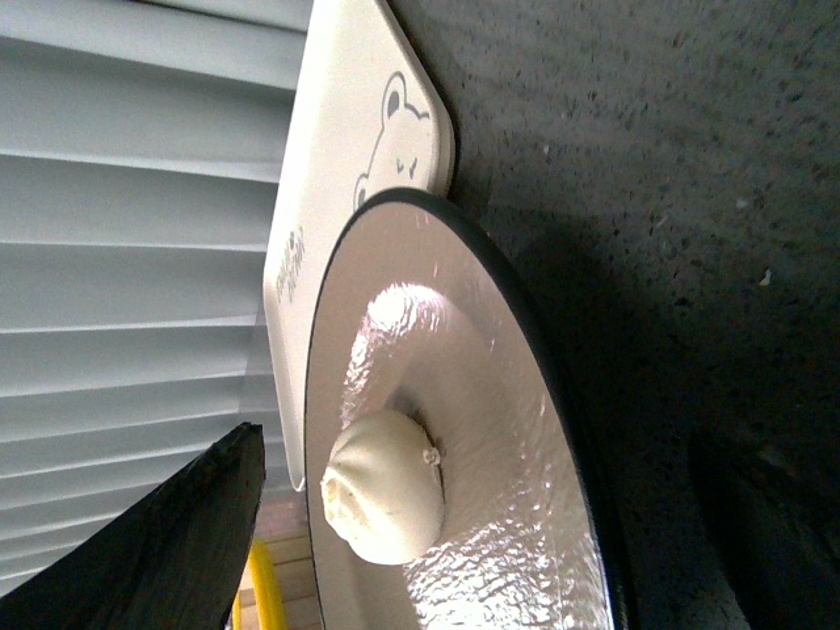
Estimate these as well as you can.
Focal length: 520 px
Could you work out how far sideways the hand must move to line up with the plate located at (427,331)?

0.006 m to the left

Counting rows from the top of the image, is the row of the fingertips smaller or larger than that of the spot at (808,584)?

smaller

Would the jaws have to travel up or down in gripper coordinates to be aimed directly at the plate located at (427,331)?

down

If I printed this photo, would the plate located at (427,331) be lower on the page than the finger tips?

no

